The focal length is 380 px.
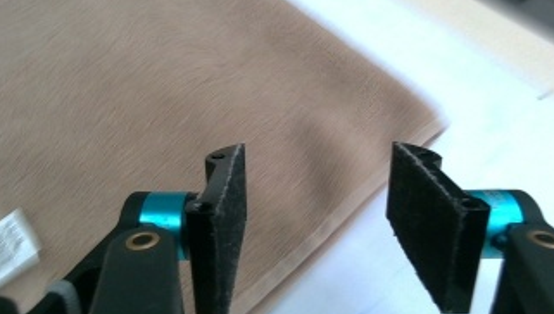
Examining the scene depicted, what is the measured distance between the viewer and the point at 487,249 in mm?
77

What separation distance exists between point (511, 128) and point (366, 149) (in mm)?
88

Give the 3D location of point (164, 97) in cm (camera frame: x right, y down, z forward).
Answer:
(-6.6, -3.5, 22.0)

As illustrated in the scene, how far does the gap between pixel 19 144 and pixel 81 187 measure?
0.048 m

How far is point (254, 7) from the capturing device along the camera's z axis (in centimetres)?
26.0

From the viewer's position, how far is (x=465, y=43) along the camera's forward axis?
0.248 m

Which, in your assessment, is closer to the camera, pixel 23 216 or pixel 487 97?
pixel 23 216

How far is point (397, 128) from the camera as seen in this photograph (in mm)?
213

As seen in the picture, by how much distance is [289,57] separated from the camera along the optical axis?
23.7 cm

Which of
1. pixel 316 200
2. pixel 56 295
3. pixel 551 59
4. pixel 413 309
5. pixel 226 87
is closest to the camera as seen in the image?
pixel 56 295

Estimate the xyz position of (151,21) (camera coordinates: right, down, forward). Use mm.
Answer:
(-84, -91, 251)

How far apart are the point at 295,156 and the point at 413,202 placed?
11.1cm

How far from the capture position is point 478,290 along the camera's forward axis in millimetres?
170

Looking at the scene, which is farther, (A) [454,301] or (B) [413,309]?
(B) [413,309]

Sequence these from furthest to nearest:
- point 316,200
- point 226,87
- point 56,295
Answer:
point 226,87 > point 316,200 > point 56,295

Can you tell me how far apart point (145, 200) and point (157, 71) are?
166mm

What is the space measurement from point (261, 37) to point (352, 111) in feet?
0.262

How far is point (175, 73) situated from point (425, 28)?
0.169m

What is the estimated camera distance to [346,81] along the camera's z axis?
0.750 ft

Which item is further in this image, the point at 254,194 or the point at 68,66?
the point at 68,66

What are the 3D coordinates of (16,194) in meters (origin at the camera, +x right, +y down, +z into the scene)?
(-0.132, 0.019, 0.189)

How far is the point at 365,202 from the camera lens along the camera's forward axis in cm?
19.0

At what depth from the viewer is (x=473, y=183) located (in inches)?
7.73
